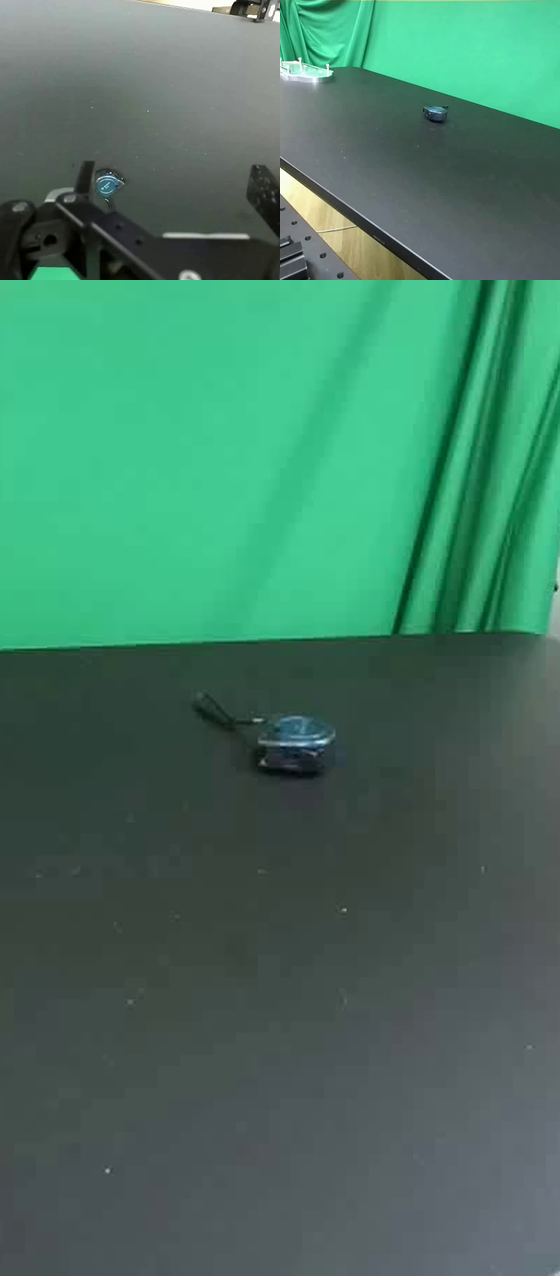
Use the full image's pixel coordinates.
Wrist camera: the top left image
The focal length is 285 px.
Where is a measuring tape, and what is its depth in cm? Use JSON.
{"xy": [107, 184], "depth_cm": 65.2}
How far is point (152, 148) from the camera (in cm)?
66.5
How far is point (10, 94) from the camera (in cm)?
57.8
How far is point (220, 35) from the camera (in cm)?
56.7
